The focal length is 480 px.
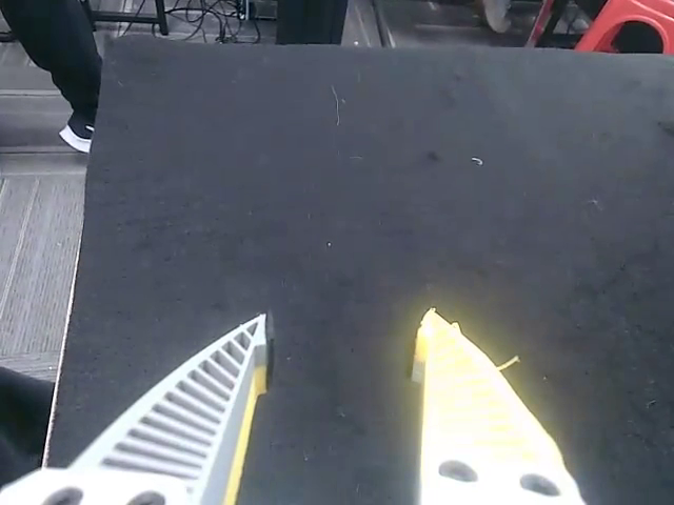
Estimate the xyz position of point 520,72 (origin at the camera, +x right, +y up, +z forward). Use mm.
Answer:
(170, 152, 419)

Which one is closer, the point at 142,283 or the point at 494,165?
the point at 142,283

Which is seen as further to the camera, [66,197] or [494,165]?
[66,197]

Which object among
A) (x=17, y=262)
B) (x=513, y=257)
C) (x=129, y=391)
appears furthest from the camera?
(x=17, y=262)

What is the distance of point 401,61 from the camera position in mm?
415

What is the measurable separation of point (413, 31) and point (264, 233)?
6.095ft

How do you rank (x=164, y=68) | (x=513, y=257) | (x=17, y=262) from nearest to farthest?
1. (x=513, y=257)
2. (x=164, y=68)
3. (x=17, y=262)

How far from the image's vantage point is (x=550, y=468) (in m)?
0.079

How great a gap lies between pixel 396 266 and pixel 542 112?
0.206 metres

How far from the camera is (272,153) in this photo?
331 mm

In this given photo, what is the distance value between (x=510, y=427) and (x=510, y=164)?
0.291 metres

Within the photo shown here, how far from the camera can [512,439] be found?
85 millimetres

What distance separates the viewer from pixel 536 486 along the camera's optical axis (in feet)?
0.259

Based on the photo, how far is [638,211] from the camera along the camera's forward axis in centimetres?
32.5

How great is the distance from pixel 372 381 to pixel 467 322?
66mm

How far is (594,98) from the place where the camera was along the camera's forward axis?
40.2 cm

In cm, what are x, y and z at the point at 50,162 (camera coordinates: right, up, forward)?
(-69.5, 21.2, 120.8)

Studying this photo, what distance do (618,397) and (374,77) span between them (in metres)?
0.286

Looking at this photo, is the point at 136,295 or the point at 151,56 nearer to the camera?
the point at 136,295

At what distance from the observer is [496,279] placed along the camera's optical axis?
0.285 meters

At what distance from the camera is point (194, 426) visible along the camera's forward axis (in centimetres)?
8.6

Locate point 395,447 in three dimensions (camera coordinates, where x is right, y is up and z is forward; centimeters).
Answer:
(3.2, -9.4, 22.4)

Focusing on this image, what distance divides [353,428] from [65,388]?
0.444 ft
